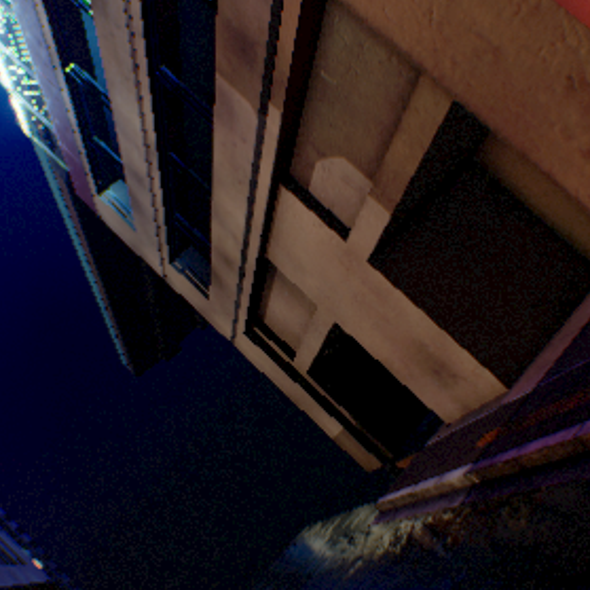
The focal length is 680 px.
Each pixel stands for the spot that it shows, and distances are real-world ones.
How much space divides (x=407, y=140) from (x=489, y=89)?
2.02m

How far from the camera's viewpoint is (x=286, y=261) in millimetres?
14428

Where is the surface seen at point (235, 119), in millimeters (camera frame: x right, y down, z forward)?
(-936, -2820, 11210)

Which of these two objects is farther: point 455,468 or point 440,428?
point 440,428

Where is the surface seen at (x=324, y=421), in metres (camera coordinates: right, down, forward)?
(0.91, 3.79, 19.78)

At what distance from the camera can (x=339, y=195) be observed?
1157cm

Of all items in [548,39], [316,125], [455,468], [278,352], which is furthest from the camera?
[278,352]

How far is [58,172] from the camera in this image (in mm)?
44599

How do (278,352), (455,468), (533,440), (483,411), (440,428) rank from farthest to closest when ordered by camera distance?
(278,352) → (440,428) → (483,411) → (455,468) → (533,440)

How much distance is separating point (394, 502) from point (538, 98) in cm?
846

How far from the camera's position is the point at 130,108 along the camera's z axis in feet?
46.3

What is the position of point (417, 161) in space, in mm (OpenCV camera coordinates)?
(1642, -1741, 9015)

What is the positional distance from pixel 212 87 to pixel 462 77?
644cm

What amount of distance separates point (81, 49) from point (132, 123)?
7.67 ft

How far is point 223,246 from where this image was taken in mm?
15739

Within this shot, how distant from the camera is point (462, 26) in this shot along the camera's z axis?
21.9 feet

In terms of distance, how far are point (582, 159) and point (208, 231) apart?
1224 centimetres

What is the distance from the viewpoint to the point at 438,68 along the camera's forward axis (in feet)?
23.8

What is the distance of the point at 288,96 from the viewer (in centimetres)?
980

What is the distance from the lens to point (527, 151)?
23.3 ft

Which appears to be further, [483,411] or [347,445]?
[347,445]

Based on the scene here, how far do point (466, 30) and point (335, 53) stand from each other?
2832 millimetres

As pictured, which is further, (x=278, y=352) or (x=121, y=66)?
(x=278, y=352)
